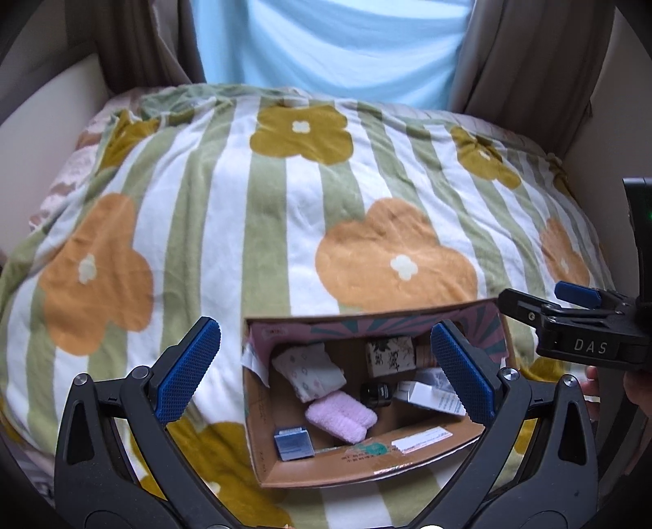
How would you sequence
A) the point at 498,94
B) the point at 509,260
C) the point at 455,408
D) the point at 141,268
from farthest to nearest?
the point at 498,94 > the point at 509,260 > the point at 141,268 > the point at 455,408

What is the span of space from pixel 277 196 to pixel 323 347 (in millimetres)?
286

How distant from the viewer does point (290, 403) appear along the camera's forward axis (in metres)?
0.283

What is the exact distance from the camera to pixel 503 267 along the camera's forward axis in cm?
43.0

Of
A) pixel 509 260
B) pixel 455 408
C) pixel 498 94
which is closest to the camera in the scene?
pixel 455 408

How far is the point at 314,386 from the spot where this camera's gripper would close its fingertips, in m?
0.189

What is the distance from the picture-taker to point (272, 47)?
0.700 m

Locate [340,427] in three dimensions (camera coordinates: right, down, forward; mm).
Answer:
(16, 217, 252)

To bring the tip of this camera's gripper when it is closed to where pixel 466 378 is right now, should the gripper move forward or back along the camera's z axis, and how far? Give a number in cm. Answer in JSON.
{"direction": "back", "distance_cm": 5.8}

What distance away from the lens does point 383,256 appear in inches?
16.49

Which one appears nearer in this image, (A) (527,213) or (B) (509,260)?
(B) (509,260)

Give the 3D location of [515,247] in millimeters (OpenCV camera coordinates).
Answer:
(437, -9, 461)

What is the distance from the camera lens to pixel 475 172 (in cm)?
60.7

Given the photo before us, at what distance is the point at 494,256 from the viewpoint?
444mm

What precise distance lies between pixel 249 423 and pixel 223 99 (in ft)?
2.518

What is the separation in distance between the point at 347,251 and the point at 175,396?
1.196 ft

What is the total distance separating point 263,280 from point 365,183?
0.287m

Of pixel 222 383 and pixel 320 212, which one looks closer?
pixel 222 383

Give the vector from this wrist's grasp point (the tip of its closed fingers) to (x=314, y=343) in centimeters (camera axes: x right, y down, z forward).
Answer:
(-1.6, 8.5, 17.9)

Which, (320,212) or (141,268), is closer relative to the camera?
(141,268)

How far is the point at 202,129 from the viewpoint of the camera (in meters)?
0.521

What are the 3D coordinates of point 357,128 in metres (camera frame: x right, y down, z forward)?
(0.080, -0.326, 0.604)

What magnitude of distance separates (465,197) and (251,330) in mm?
569

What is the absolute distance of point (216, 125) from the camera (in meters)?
0.523

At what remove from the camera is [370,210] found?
1.517 ft

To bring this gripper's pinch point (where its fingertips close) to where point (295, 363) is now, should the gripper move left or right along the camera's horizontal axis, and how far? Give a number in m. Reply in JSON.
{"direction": "left", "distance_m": 0.038}

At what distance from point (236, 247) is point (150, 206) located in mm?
199
